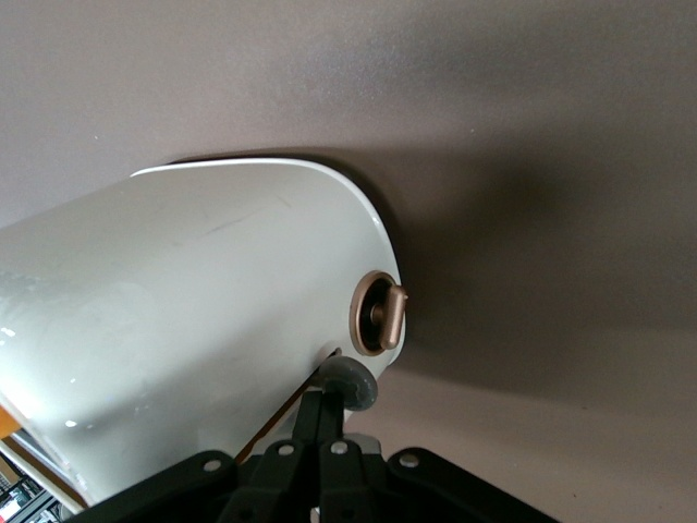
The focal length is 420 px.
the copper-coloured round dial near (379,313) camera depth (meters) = 0.191
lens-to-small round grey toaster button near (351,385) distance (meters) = 0.153
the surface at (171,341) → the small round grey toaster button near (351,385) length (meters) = 0.064
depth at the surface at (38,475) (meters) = 0.212
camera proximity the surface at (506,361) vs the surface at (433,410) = surface at (506,361)
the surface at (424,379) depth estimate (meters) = 0.266
